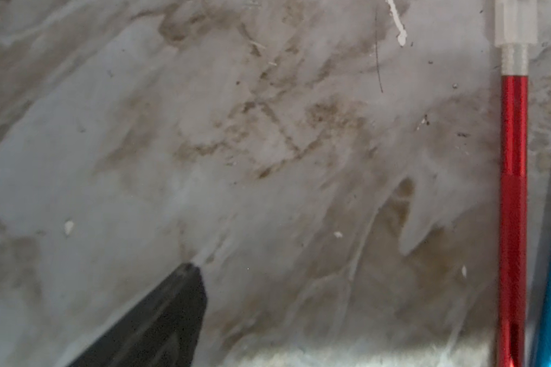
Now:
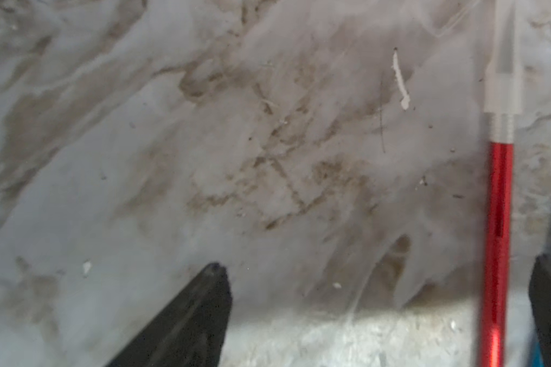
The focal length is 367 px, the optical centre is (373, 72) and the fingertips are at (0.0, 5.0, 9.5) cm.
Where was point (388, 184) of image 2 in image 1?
[388, 125]
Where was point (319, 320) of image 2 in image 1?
[320, 271]
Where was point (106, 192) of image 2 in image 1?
[86, 145]
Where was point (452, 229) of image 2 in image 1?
[458, 169]
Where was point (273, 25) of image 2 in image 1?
out of view
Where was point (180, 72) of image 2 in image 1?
[159, 16]
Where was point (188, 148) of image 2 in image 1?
[172, 96]
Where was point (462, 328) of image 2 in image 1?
[474, 273]
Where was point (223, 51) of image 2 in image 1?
out of view
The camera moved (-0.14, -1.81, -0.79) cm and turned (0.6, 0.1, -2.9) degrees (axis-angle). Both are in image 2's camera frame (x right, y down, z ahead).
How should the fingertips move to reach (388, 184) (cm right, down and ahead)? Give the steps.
In image 1: (388, 125)
Lens distortion: small
Corrected for the turn = (388, 125) rotated by (-0.6, -0.1, 2.9) degrees = (385, 130)
Parallax in y = 130 - 184 = -54 px
Pixels from centre = 130 - 72 = 58 px
Depth = (focal length * move down - pixels from centre * move ahead) / parallax = (367 * (-1.81) - 58 * (-0.79)) / (-54) = (-664.27 - (-45.82)) / (-54) = -618.45 / (-54) = 11.5 cm
Right of the camera: about 0.5 cm
Down from the camera: about 3.3 cm
Offset = (right, down, depth) - fingertips = (0.5, 3.3, 11.5) - (0.0, 5.0, 9.5) = (0.5, -1.7, 2.0) cm
Between the fingers? no
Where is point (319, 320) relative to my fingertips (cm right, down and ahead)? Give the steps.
In image 1: (320, 271)
Lens distortion: small, but non-square pixels can throw off triangulation
Estimated depth: about 11.6 cm
Right of the camera: about -1.7 cm
Down from the camera: about 7.3 cm
Offset = (right, down, depth) - fingertips = (-1.7, 7.3, 11.6) - (0.0, 5.0, 9.5) = (-1.7, 2.3, 2.1) cm
Between the fingers? no
